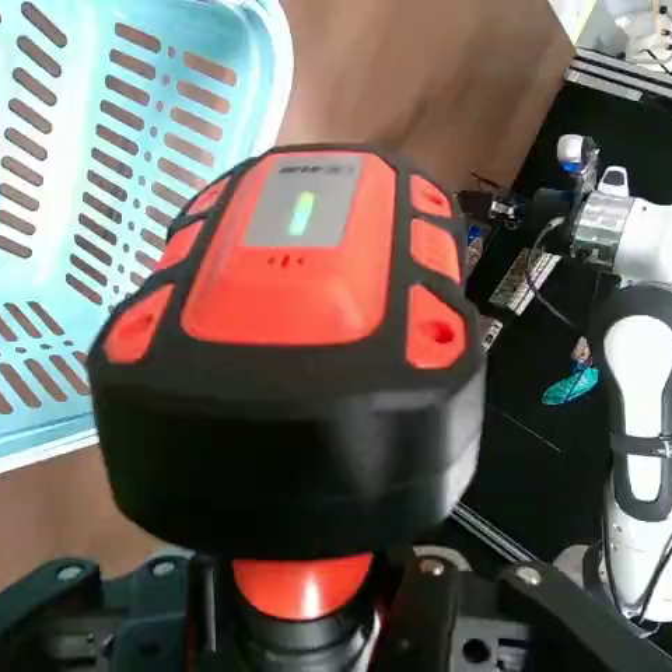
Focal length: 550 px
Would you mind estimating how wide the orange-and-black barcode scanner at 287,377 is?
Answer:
roughly 5.6 cm
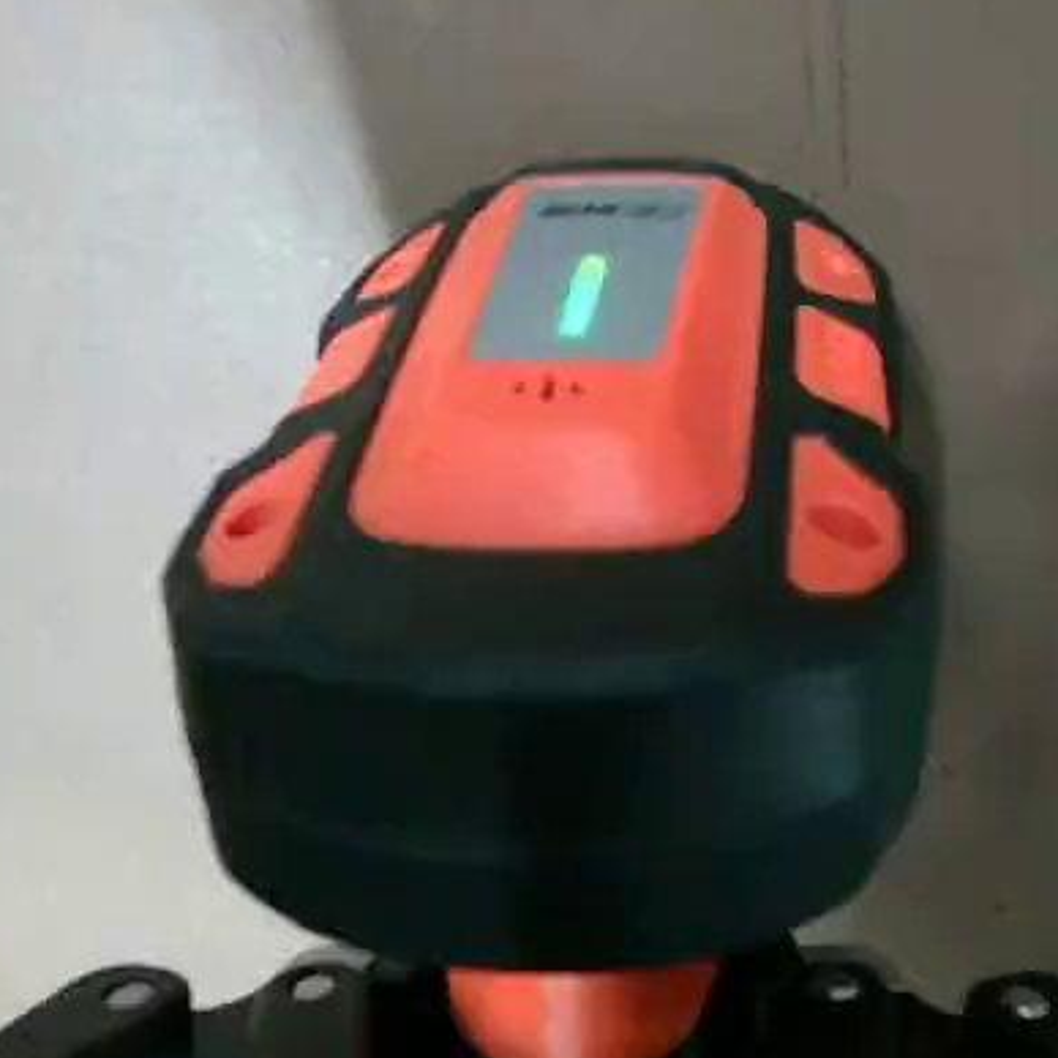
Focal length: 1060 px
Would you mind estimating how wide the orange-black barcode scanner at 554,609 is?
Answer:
roughly 5.8 cm
